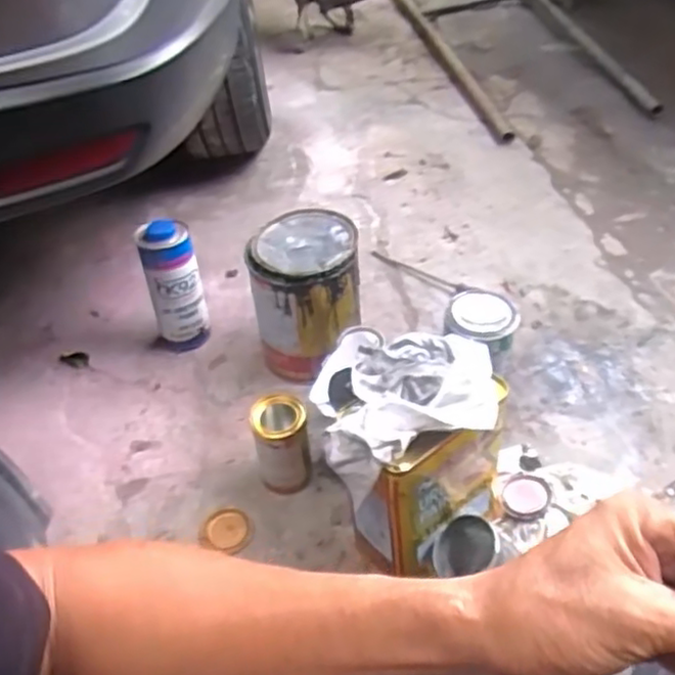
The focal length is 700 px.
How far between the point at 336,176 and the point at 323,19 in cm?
74.7

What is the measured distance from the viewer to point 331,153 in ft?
5.087

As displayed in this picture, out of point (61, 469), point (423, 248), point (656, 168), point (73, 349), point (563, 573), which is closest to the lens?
point (563, 573)

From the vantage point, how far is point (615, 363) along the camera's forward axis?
1.059m

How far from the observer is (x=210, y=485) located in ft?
3.197

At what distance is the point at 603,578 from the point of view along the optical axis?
0.957 feet

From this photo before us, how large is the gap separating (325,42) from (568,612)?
1911 mm

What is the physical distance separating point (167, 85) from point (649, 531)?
2.400ft

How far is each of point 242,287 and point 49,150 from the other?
0.490 m

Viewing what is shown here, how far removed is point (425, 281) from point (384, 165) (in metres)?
0.384

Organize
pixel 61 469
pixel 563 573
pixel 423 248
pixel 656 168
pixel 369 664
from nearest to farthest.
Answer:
pixel 563 573
pixel 369 664
pixel 61 469
pixel 423 248
pixel 656 168

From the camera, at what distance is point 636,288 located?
119.4 cm

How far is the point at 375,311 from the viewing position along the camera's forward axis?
3.930 ft

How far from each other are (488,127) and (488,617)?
143.5cm

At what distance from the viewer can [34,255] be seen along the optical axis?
51.79 inches

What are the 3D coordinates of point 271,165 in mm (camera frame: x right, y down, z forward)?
(-143, -375, 1515)

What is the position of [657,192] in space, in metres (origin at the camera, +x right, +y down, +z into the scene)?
(0.634, -0.287, 1.383)

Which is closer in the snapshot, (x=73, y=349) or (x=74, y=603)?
(x=74, y=603)

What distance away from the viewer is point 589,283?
3.963 feet

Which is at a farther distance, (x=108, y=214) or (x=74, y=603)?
(x=108, y=214)

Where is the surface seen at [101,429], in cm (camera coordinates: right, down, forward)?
(-35.9, 13.9, 106.0)

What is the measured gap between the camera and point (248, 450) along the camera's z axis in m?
1.021

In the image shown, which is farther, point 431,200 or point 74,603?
point 431,200
